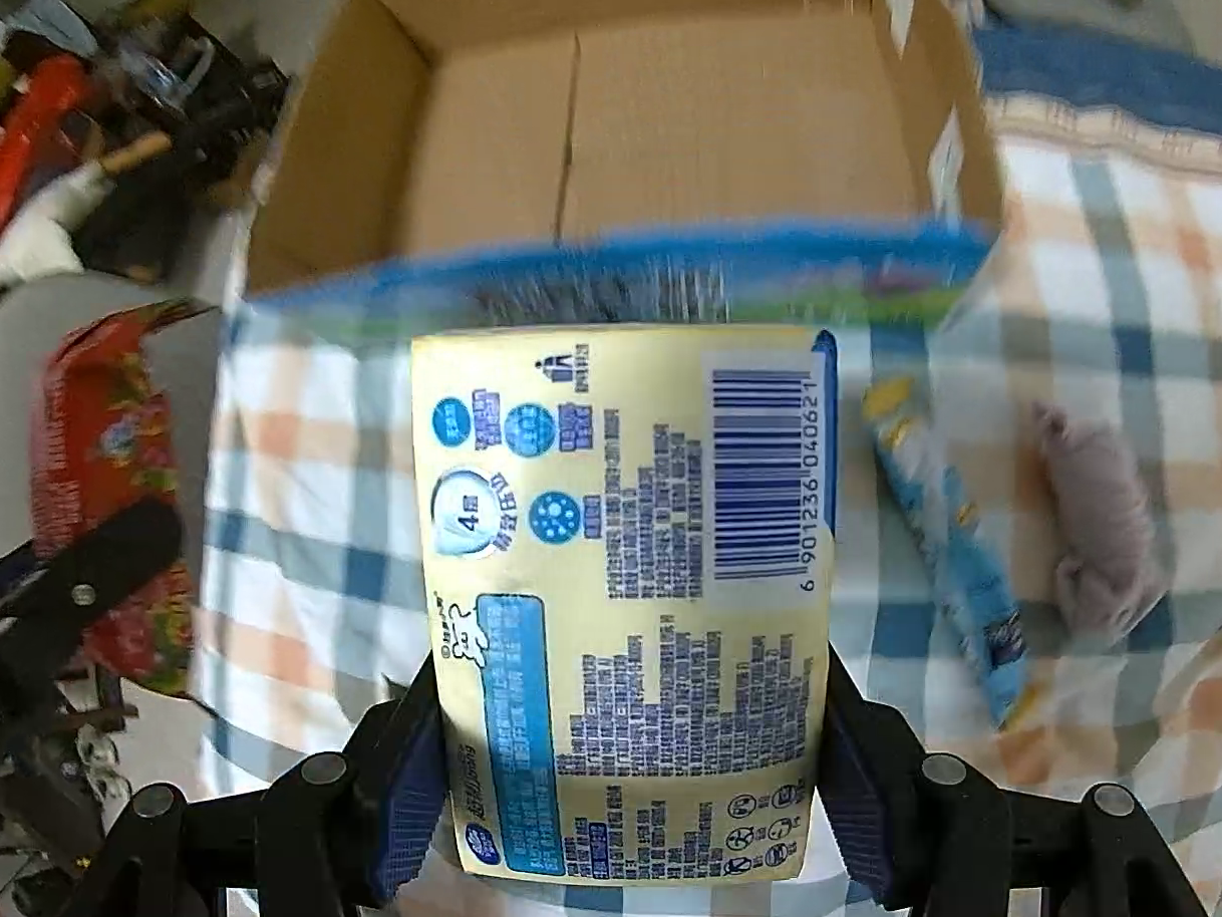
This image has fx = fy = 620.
Comparing how far the blue snack bag and the box are from the camera, the nearer is the blue snack bag.
The true width of the yellow tissue pack is 2.2 inches.
From where the picture was taken, the yellow tissue pack is about 3.2 inches away.
Going straight from the yellow tissue pack at (637, 589) to the blue snack bag at (948, 549) covers 9.7 inches.
